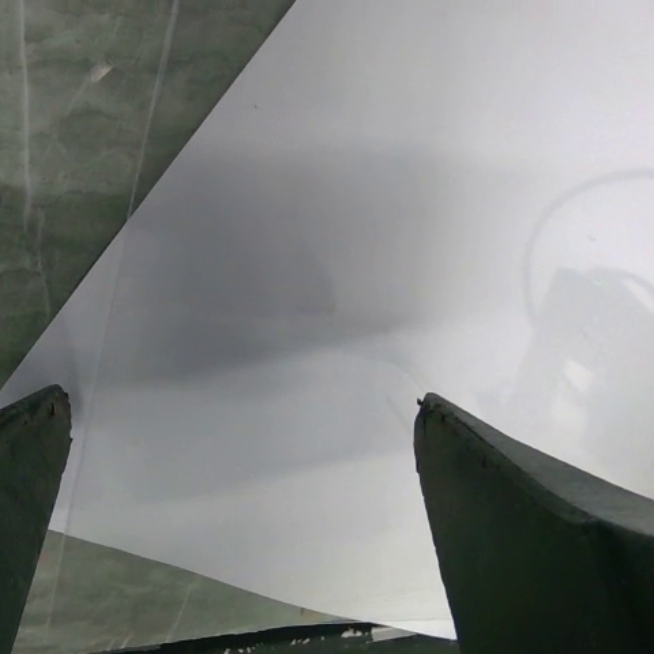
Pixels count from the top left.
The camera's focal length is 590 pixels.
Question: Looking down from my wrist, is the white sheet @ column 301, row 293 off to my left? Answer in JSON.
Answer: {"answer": false}

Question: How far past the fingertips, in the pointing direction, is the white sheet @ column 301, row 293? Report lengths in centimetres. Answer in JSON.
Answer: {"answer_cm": 3.1}

